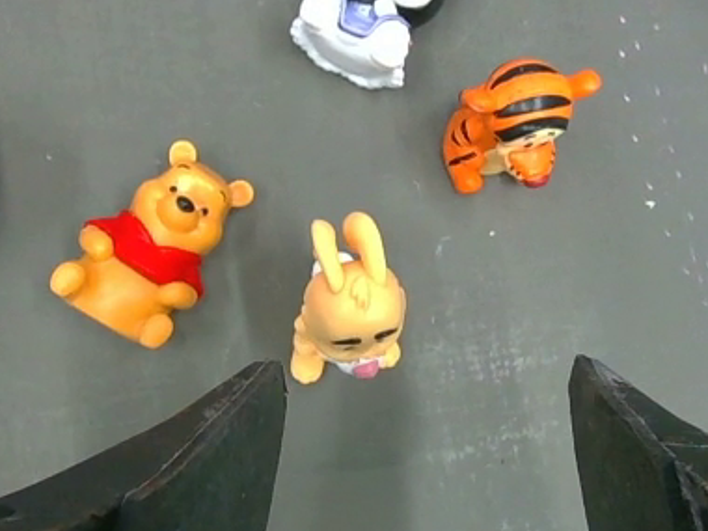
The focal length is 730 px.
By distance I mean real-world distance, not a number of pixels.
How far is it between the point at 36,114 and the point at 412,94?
106 millimetres

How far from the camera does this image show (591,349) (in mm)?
213

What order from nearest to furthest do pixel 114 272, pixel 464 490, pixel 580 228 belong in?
pixel 114 272
pixel 464 490
pixel 580 228

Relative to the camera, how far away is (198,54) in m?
0.22

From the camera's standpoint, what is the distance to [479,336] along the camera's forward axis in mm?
209

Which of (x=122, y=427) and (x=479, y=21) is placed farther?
(x=479, y=21)

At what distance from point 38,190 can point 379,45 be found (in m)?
0.10

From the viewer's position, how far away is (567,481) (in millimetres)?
203

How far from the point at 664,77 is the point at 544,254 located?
7.8 cm

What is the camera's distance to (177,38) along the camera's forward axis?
0.22 meters

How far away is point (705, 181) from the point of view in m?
0.23

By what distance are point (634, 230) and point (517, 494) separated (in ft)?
0.29

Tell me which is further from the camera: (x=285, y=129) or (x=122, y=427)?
(x=285, y=129)

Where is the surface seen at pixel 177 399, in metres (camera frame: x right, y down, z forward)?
(-0.046, 0.035, 0.195)

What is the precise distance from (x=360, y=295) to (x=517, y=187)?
84 mm

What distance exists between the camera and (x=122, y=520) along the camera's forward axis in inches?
2.98

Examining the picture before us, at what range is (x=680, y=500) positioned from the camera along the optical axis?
0.08 meters

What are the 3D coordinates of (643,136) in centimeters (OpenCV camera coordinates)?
(9.5, -4.2, 23.1)

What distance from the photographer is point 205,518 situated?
10.1cm

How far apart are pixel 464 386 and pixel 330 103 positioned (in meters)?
0.09

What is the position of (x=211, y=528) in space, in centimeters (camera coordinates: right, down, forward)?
(-2.0, 3.7, 10.4)

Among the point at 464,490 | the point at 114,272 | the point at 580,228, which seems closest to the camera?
the point at 114,272

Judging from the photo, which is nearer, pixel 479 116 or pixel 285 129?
pixel 479 116
